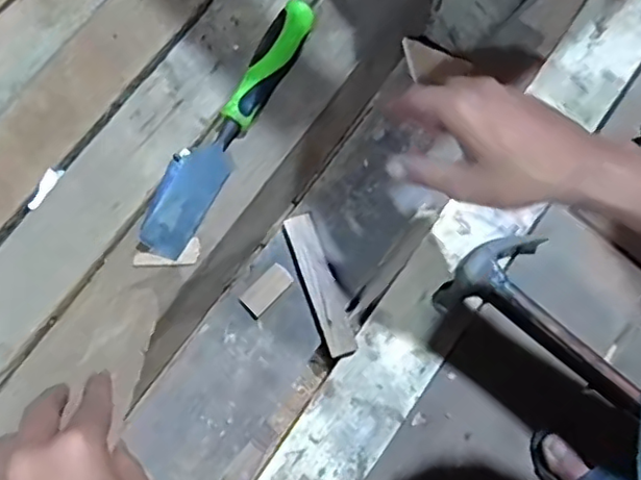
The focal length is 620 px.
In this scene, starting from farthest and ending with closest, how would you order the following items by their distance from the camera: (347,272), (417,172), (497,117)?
(347,272) → (417,172) → (497,117)

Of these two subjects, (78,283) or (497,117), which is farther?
(78,283)

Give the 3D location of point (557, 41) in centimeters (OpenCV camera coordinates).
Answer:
(26.9, -22.8, 73.6)

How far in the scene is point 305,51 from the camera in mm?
582

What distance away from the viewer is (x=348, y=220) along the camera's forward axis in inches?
26.37

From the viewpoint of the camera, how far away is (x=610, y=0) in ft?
2.445

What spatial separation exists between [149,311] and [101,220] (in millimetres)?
107

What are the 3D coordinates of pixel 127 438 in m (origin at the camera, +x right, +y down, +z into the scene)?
(-0.187, 0.193, 0.596)

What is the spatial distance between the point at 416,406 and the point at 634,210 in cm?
31.8

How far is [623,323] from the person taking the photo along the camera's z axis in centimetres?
67.8

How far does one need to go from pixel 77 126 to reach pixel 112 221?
0.309 ft

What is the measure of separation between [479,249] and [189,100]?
1.064 ft

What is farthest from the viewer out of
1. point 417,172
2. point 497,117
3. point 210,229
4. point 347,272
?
point 347,272

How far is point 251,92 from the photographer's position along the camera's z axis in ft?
1.770

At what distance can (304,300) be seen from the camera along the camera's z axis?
2.107 ft

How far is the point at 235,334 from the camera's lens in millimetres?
636

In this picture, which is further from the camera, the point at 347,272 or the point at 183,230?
the point at 347,272

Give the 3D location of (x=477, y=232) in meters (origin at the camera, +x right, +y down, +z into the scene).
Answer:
(0.163, -0.008, 0.669)

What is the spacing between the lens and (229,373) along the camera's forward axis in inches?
24.79

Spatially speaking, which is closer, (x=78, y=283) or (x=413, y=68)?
(x=78, y=283)

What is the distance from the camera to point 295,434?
626 millimetres

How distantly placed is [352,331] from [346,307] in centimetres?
2.5

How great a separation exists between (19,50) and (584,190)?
0.491m
